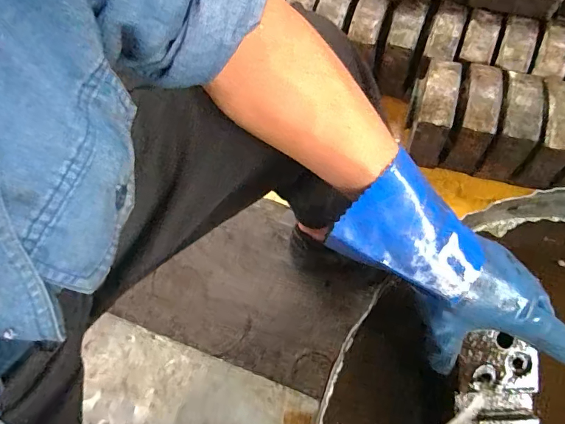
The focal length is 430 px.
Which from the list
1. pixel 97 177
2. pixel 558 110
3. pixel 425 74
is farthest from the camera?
pixel 425 74

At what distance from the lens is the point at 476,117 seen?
785mm

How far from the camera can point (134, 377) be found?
2.639 feet

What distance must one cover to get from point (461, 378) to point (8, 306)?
1.140 ft

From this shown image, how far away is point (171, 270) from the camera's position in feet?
2.976

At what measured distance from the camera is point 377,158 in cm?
33.4

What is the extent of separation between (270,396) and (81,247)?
591 millimetres

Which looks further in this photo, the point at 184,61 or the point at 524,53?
the point at 524,53

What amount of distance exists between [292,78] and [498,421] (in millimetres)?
348

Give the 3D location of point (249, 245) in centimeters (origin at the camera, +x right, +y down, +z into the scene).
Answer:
(-6.8, 6.9, 90.7)

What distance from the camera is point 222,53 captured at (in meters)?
0.299

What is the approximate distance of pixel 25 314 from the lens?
0.234 meters

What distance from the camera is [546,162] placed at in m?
0.792

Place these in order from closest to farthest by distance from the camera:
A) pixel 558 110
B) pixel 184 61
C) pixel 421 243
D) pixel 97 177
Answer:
pixel 97 177 → pixel 184 61 → pixel 421 243 → pixel 558 110

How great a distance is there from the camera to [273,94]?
0.321 meters

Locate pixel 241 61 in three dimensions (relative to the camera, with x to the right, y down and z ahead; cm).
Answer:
(-2.9, -10.7, 31.1)

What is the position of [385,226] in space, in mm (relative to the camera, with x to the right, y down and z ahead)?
(81, 11, 330)

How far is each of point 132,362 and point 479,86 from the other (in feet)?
2.744

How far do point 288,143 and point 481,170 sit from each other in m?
0.665

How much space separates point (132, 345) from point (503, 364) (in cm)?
66.7

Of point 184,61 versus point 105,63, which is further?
point 184,61

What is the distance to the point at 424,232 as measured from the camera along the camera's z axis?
13.03 inches
